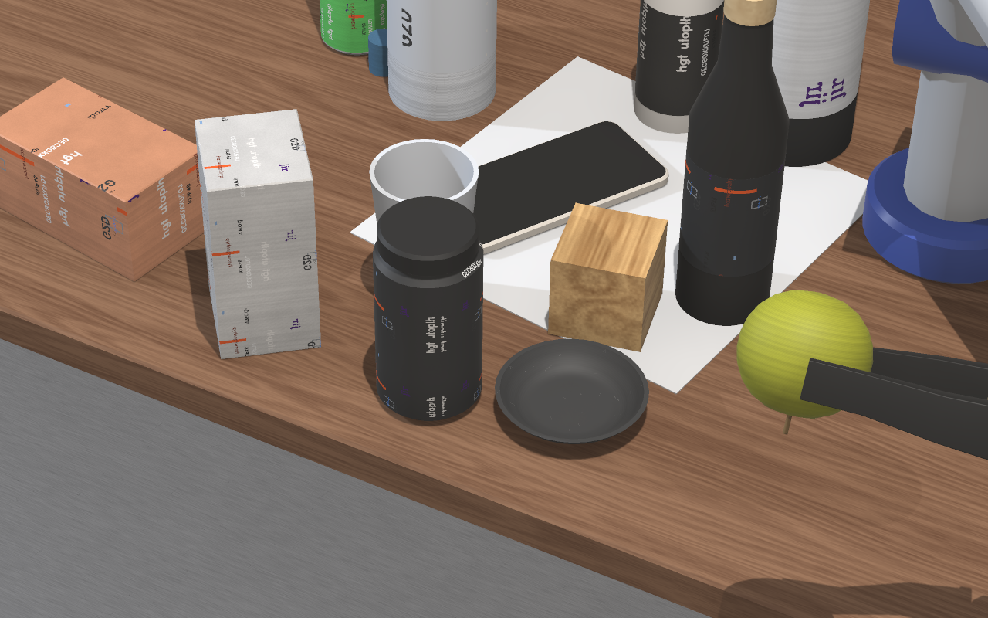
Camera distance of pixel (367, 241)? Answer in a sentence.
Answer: The camera is 1.56 meters from pixel (367, 241).
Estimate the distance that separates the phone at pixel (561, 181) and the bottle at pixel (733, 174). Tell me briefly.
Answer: Roughly 0.20 meters.
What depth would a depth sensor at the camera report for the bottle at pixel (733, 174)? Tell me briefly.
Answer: 1.42 meters.
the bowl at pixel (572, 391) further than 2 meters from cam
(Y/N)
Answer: N.
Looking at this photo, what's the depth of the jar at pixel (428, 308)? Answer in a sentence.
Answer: The camera is 1.36 meters from the jar at pixel (428, 308).
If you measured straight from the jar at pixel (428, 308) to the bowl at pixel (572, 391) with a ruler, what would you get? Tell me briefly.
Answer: Estimated: 0.13 meters.
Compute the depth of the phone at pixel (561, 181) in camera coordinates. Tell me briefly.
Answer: Approximately 1.59 meters.
